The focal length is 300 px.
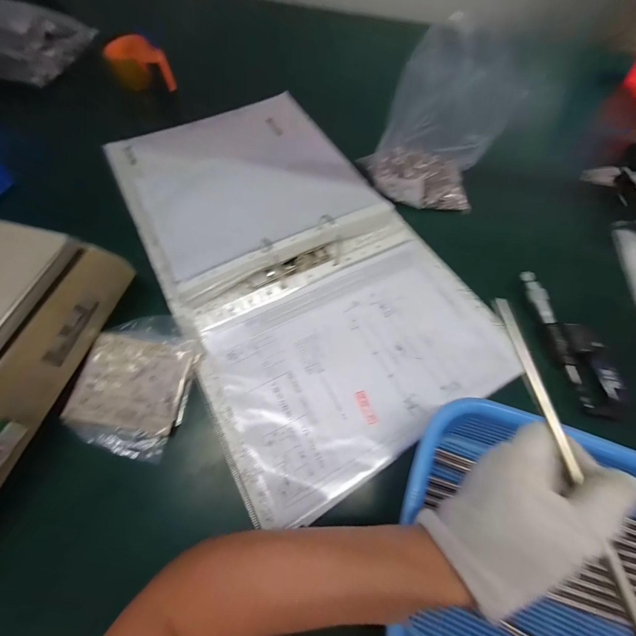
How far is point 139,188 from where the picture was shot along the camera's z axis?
0.43 meters

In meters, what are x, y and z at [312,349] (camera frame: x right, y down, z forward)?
(-0.006, 0.036, 0.346)

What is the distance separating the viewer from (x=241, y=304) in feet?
1.19

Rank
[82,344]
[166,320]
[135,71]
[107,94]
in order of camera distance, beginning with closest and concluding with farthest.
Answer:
[82,344]
[166,320]
[135,71]
[107,94]

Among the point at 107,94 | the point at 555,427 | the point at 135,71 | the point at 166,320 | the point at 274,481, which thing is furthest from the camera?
the point at 107,94

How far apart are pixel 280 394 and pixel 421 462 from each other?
151mm

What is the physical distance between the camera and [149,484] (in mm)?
391

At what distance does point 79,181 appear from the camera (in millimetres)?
722

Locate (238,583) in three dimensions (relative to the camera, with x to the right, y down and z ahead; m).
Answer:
(-0.050, 0.168, 0.191)

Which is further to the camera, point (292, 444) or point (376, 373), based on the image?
point (376, 373)

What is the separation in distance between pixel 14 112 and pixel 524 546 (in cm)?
84.6

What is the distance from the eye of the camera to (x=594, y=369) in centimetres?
34.1

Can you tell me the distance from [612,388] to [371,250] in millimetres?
309

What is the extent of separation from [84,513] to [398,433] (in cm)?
35.1

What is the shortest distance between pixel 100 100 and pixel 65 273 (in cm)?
68.3

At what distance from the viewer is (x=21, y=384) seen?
0.26 m

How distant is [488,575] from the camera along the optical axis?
159 mm

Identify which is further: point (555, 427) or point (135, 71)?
point (135, 71)

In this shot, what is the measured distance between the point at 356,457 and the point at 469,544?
0.13 meters

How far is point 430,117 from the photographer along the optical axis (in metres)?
0.40

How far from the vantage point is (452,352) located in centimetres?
34.8

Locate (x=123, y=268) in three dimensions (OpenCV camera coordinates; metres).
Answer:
(-0.221, -0.057, 0.344)

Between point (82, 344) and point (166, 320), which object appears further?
point (166, 320)
